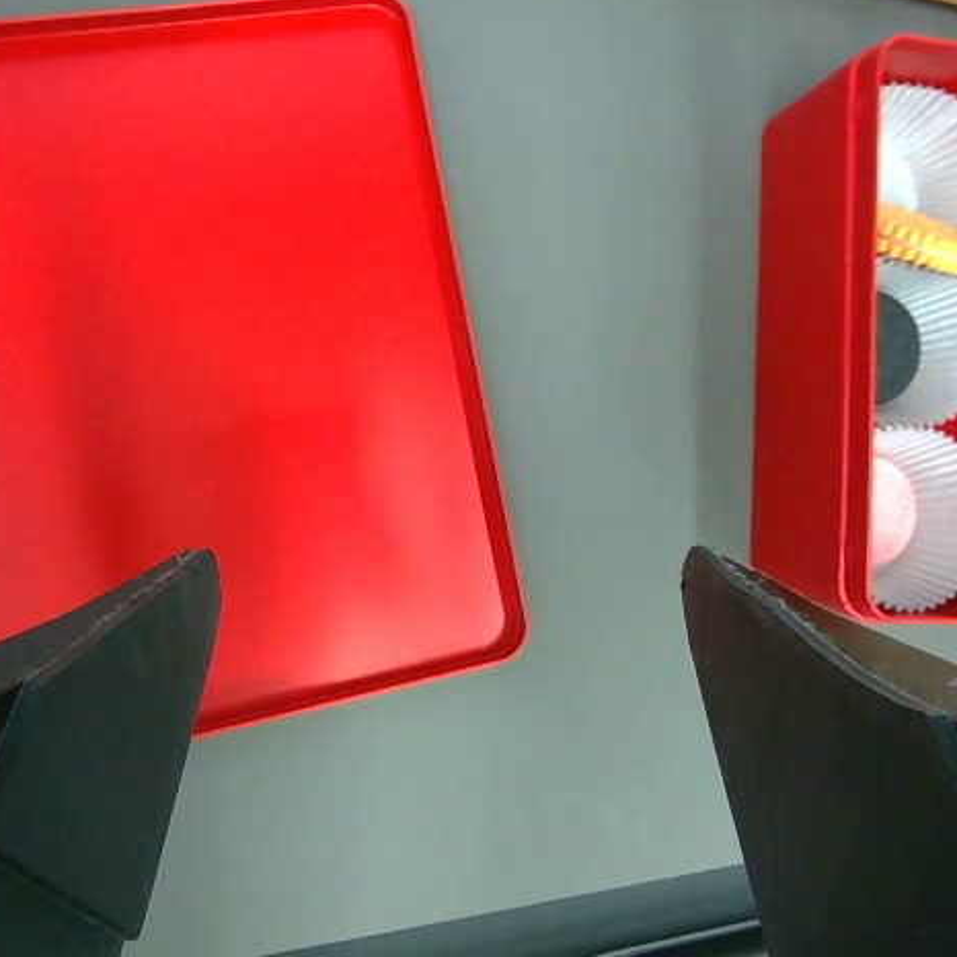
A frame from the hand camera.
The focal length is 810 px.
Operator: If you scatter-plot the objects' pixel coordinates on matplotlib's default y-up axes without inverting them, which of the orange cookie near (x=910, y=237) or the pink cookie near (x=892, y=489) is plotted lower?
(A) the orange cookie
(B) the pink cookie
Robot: (A) the orange cookie
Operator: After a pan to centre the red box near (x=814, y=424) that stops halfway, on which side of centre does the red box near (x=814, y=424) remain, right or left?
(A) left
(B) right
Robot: (B) right
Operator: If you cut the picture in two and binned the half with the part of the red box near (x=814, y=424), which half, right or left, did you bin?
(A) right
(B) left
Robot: (A) right
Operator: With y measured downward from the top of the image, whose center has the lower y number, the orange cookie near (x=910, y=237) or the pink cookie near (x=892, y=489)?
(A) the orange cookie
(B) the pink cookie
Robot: (A) the orange cookie
